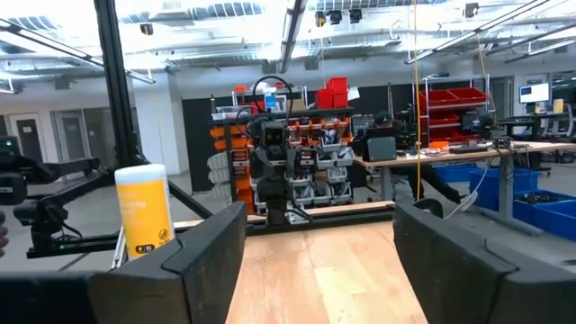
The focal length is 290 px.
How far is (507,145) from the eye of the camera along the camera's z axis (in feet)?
8.386

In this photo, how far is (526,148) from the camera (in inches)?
96.21

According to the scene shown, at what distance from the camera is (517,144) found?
2621mm

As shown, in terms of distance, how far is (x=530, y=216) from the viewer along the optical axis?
8.687 ft

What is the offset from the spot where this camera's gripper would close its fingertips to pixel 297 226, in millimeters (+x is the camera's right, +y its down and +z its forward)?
(11, 150, 667)

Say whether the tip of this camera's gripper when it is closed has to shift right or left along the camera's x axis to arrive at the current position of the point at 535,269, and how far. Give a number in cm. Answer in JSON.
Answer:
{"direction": "right", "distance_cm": 4.0}

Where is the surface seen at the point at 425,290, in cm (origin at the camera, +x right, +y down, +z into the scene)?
(3.9, 3.7, 8.4)

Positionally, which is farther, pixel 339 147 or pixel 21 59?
pixel 21 59

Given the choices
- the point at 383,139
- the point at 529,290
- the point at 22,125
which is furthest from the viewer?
the point at 22,125

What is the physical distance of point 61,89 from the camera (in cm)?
492.4

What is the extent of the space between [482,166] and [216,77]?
424.3 centimetres

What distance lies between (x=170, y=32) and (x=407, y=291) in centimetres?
466.3

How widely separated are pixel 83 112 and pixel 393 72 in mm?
5386

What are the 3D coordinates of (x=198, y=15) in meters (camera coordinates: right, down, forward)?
(-1.092, -1.771, 3.465)

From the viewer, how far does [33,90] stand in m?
4.903

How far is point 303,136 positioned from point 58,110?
4.855 m

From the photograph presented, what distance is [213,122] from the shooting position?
285.5 centimetres

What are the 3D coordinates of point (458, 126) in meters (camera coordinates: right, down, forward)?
(2.464, -0.536, 4.204)

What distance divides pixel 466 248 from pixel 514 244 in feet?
9.928

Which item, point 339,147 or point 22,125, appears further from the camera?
point 22,125

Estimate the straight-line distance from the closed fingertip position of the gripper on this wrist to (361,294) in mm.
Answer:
422

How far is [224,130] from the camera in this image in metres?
2.761

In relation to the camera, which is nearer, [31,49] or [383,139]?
[383,139]

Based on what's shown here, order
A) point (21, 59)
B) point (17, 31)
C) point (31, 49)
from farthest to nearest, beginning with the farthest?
point (21, 59) → point (31, 49) → point (17, 31)

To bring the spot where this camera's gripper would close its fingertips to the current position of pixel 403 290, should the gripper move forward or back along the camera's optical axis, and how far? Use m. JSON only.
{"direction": "forward", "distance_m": 0.360}

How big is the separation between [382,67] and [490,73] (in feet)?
6.250

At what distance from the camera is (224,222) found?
8.5 cm
